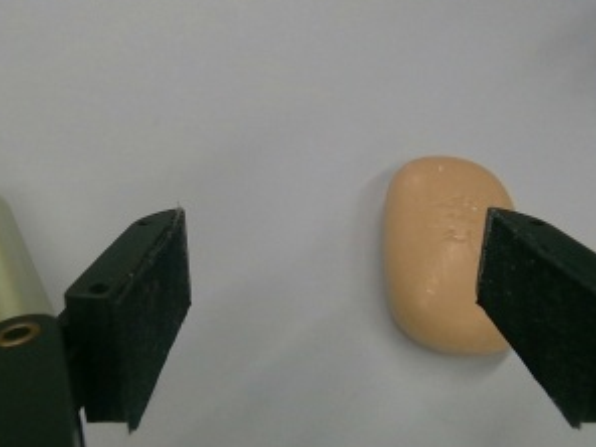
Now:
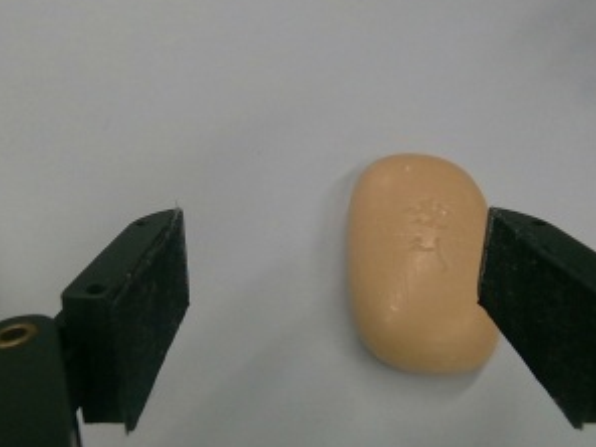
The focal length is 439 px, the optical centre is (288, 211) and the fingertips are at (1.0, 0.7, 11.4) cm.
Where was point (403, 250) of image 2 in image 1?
[437, 240]
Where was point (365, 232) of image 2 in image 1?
[401, 224]
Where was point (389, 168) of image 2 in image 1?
[423, 168]
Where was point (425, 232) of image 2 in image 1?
[458, 225]
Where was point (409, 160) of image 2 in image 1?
[442, 161]
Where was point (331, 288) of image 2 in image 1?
[366, 276]
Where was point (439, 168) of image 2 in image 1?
[470, 169]
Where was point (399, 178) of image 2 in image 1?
[433, 177]
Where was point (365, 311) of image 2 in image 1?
[400, 295]
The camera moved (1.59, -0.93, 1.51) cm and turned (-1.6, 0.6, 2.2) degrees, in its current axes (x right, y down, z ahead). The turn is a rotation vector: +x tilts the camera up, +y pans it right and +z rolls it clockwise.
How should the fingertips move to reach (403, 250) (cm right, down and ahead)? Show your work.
In image 1: (437, 240)
Lens distortion: small
Without the rotation = (437, 240) rotated by (1.6, -0.6, -2.2) degrees = (432, 222)
Disparity in x = 432 - 403 = 29 px
Pixels from centre = 432 - 288 = 144 px
Depth = (focal length · move right - pixels from centre · move ahead) / disparity = (439 · 1.59 - 144 · 1.51) / 29 = (698.01 - 217.44) / 29 = 480.57 / 29 = 16.6 cm
Right of the camera = (x - centre x) · depth / focal length = (403 - 288) · 16.6 / 439 = 4.3 cm
Down from the camera = (y - centre y) · depth / focal length = (250 - 211) · 16.6 / 439 = 1.5 cm
Offset = (right, down, depth) - fingertips = (4.3, 1.5, 16.6) - (1.0, 0.7, 11.4) = (3.3, 0.8, 5.2) cm
Would closing now pinch that exact spot? no
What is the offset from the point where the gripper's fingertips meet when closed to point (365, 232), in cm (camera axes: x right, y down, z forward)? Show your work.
In image 1: (401, 224)
Lens distortion: small
Without the rotation = (401, 224) rotated by (1.6, -0.6, -2.2) degrees = (396, 207)
Disparity in x = 396 - 365 = 31 px
Pixels from centre = 396 - 288 = 108 px
Depth = (focal length · move right - pixels from centre · move ahead) / disparity = (439 · 1.59 - 108 · 1.51) / 31 = (698.01 - 163.08) / 31 = 534.93 / 31 = 17.3 cm
Right of the camera = (x - centre x) · depth / focal length = (365 - 288) · 17.3 / 439 = 3.0 cm
Down from the camera = (y - centre y) · depth / focal length = (232 - 211) · 17.3 / 439 = 0.8 cm
Offset = (right, down, depth) - fingertips = (3.0, 0.8, 17.3) - (1.0, 0.7, 11.4) = (2.0, 0.1, 5.9) cm
Would closing now pinch that exact spot? no
